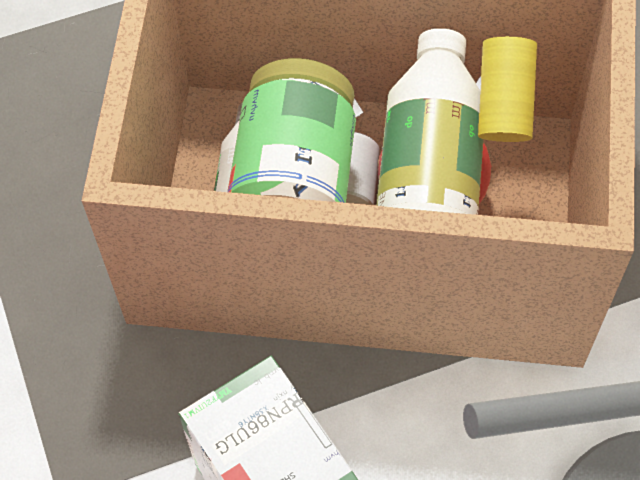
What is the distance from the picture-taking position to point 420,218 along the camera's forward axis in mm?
730

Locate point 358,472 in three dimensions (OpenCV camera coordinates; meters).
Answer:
(0.024, 0.146, 0.843)

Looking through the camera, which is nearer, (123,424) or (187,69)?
(123,424)

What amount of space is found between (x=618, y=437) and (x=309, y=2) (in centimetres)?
33.7

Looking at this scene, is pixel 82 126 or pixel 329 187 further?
pixel 82 126

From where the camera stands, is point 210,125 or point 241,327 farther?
point 210,125

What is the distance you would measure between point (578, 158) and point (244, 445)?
30.4 centimetres

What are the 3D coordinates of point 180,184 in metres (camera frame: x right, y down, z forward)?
(-0.097, -0.038, 0.933)

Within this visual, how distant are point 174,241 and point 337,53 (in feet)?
0.697

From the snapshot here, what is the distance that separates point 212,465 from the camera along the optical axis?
2.440 feet

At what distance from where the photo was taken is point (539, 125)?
0.950m

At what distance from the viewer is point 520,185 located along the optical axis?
0.929 m

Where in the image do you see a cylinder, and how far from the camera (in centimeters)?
(507, 89), 79.0 centimeters

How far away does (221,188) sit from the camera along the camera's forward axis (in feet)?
2.912

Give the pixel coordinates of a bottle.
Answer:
[433, 132]

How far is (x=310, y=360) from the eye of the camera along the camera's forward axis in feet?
2.874

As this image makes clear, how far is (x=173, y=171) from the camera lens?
0.937 m

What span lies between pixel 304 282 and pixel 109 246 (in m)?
0.117

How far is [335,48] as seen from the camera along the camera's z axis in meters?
0.907
